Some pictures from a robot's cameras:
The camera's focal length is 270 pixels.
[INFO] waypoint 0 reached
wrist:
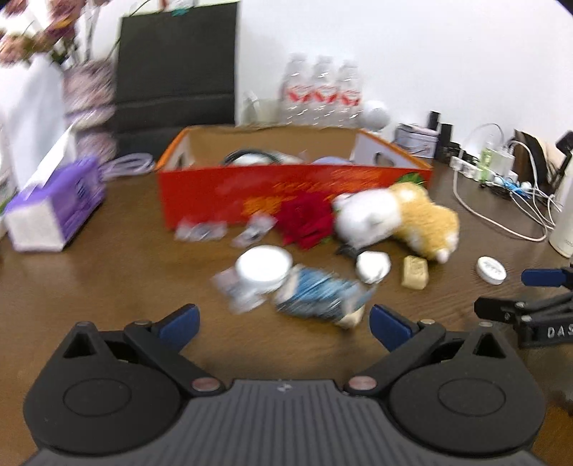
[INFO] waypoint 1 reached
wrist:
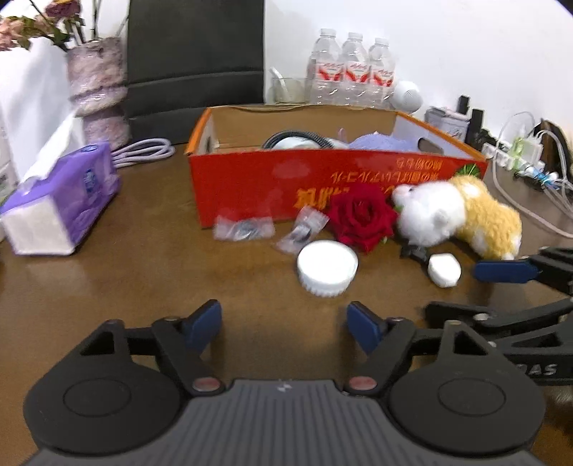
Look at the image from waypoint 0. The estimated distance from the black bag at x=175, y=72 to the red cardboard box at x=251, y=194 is 35.6 cm.
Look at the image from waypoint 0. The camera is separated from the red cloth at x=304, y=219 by 25.6 cm.
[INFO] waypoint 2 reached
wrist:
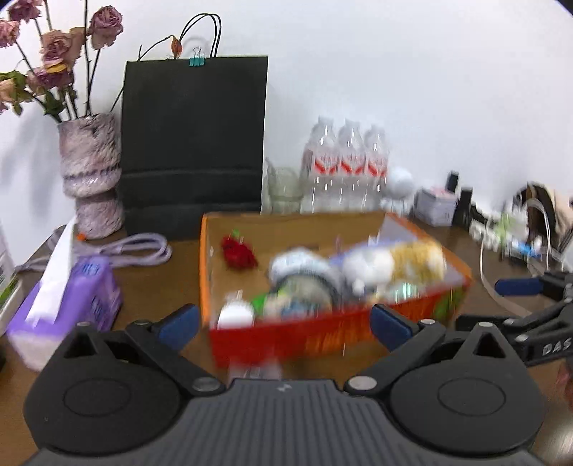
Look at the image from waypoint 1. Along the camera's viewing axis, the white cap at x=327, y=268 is 17.9 cm out.
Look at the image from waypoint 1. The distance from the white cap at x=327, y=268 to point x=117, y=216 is 22.9 cm.
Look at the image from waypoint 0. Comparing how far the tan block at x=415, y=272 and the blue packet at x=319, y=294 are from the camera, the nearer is the blue packet.
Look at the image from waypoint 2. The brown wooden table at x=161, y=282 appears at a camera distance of 35.2 cm.
